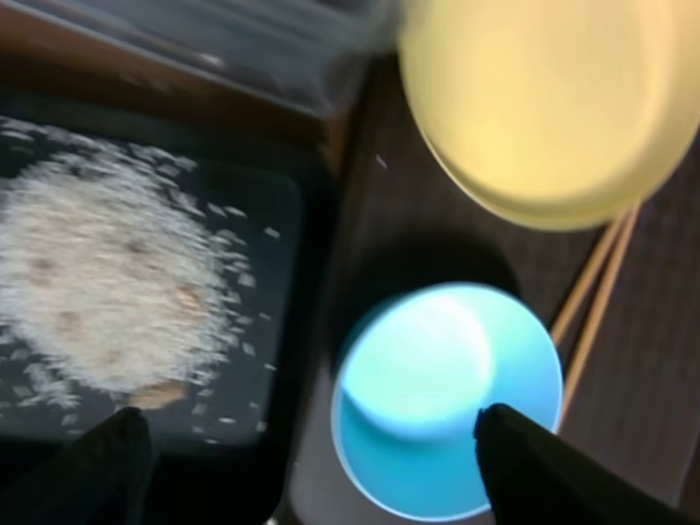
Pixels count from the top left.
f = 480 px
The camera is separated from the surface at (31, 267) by 21 cm.
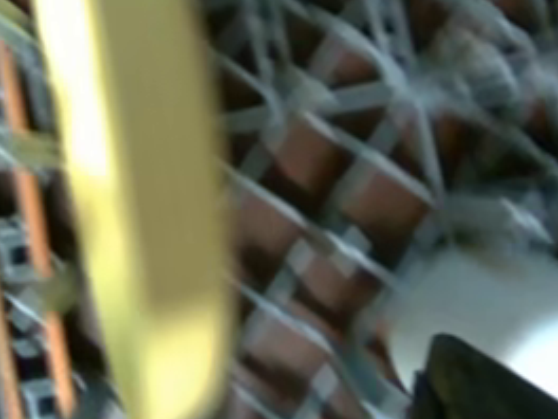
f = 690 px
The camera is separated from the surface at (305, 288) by 32 cm.
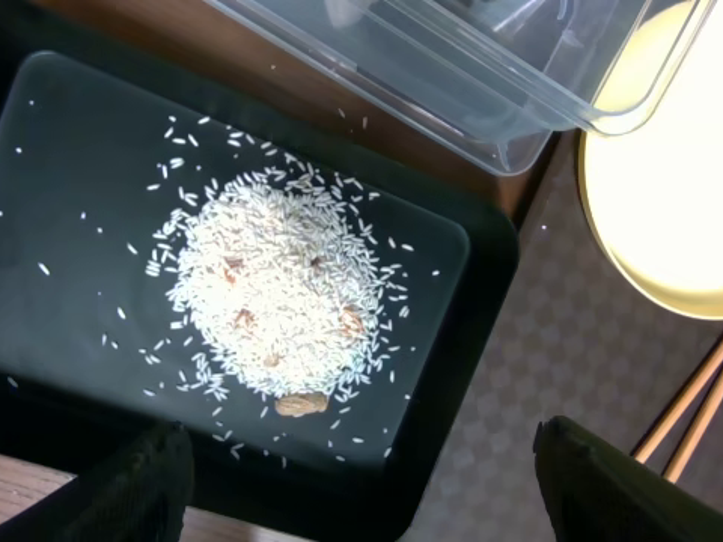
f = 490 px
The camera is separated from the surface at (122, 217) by 25 cm.
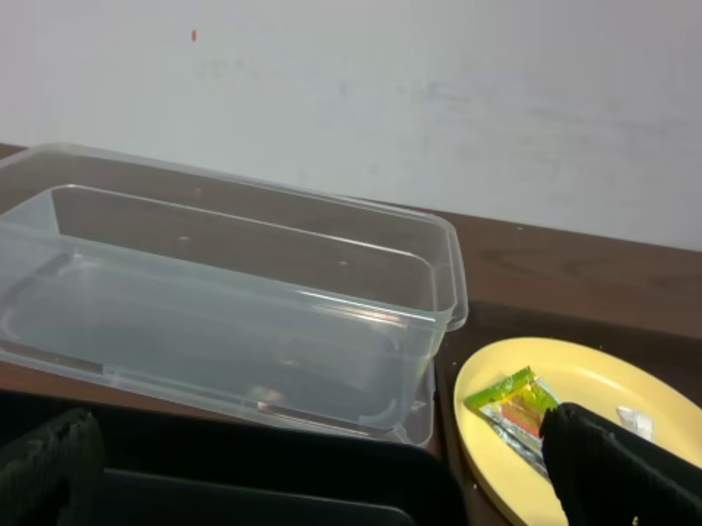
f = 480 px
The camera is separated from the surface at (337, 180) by 60 cm.
